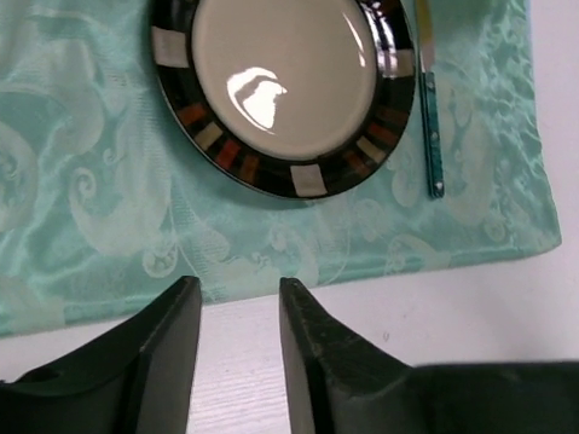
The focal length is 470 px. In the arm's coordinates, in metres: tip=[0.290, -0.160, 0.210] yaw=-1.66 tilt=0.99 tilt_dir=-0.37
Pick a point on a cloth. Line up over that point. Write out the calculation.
Cloth: at (63, 197)
Going straight down, the gripper lands at: (139, 269)
Gap right in the image ≈ -0.050 m
Gap up in the image ≈ 0.047 m
Image right, in the arm's axes = (cos(yaw), sin(yaw)) = (cos(-1.66), sin(-1.66)) = (-0.089, -0.996)
Image up, in the arm's axes = (-sin(yaw), cos(yaw)) = (0.996, -0.089)
Move = gap right × image right + gap up × image up = -0.050 × (-0.089, -0.996) + 0.047 × (0.996, -0.089) = (0.051, 0.046) m
Goal = tip + move = (0.290, -0.160) + (0.051, 0.046) = (0.341, -0.114) m
Distance to move = √(0.051² + 0.046²) = 0.069 m
Already lined up (within 0.02 m)? 0.069 ≥ 0.02, so no
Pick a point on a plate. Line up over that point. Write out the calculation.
Plate: at (283, 48)
Going straight down, the gripper lands at: (139, 269)
Gap right in the image ≈ 0.106 m
Gap up in the image ≈ 0.169 m
Image right, in the arm's axes = (cos(yaw), sin(yaw)) = (cos(-1.66), sin(-1.66)) = (-0.089, -0.996)
Image up, in the arm's axes = (-sin(yaw), cos(yaw)) = (0.996, -0.089)
Move = gap right × image right + gap up × image up = 0.106 × (-0.089, -0.996) + 0.169 × (0.996, -0.089) = (0.159, -0.121) m
Goal = tip + move = (0.290, -0.160) + (0.159, -0.121) = (0.449, -0.281) m
Distance to move = √(0.159² + (-0.121)²) = 0.200 m
Already lined up (within 0.02 m)? 0.200 ≥ 0.02, so no
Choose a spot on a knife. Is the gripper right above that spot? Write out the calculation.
Knife: at (436, 187)
Going straight down, the gripper lands at: (139, 269)
Gap right in the image ≈ 0.263 m
Gap up in the image ≈ 0.070 m
Image right, in the arm's axes = (cos(yaw), sin(yaw)) = (cos(-1.66), sin(-1.66)) = (-0.089, -0.996)
Image up, in the arm's axes = (-sin(yaw), cos(yaw)) = (0.996, -0.089)
Move = gap right × image right + gap up × image up = 0.263 × (-0.089, -0.996) + 0.070 × (0.996, -0.089) = (0.046, -0.268) m
Goal = tip + move = (0.290, -0.160) + (0.046, -0.268) = (0.336, -0.428) m
Distance to move = √(0.046² + (-0.268)²) = 0.272 m
Lined up (within 0.02 m)? 0.272 ≥ 0.02, so no
